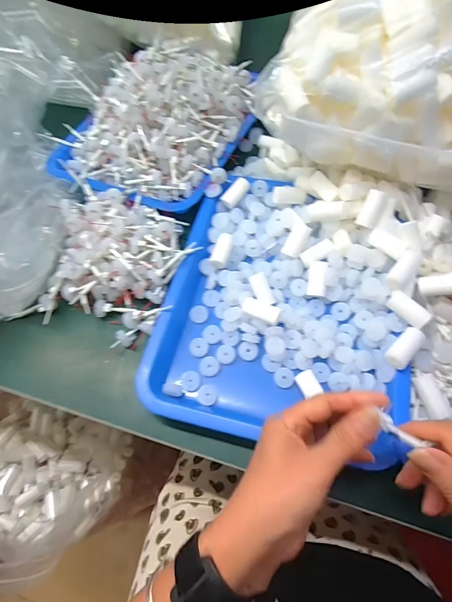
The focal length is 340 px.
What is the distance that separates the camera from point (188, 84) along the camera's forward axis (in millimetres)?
473

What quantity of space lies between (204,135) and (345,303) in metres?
0.301

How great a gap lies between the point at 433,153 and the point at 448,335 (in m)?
0.194

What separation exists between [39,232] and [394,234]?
44.2cm

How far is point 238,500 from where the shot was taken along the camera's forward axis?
0.229 meters

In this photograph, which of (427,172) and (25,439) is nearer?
(427,172)

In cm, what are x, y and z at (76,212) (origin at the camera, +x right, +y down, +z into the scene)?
(-18.9, -11.2, 43.0)

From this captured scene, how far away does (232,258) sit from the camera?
0.431 m

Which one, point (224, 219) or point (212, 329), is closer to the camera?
point (212, 329)

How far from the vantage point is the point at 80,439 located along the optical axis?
0.673 meters

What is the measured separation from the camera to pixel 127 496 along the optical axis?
0.718m

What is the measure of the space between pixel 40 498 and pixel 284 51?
0.794 metres

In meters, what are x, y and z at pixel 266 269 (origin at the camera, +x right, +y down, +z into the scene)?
(0.050, -0.039, 0.413)

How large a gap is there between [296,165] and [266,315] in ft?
0.809

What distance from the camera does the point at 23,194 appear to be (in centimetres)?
46.6

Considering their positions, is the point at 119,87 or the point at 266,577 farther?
the point at 119,87

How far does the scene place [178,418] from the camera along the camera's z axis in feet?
1.082

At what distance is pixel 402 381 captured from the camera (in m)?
0.329

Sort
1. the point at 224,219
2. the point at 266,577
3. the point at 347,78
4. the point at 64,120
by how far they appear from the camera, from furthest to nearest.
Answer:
the point at 64,120, the point at 224,219, the point at 347,78, the point at 266,577

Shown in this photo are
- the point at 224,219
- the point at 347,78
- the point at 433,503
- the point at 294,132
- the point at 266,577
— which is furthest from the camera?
the point at 224,219

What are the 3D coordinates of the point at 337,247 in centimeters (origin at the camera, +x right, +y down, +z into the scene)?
(13.1, -6.3, 39.9)

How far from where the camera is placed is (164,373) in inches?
14.48
